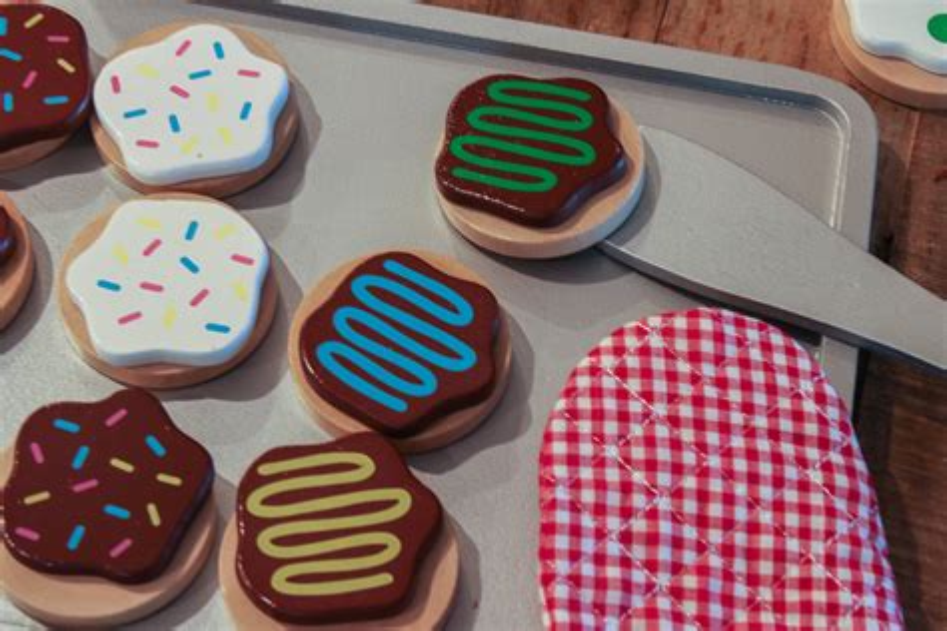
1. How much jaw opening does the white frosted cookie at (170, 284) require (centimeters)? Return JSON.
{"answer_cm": 6}
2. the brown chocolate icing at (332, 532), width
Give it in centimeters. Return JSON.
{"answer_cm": 6}
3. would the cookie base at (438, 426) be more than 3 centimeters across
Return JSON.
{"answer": true}
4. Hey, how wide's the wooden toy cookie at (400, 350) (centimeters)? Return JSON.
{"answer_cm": 6}
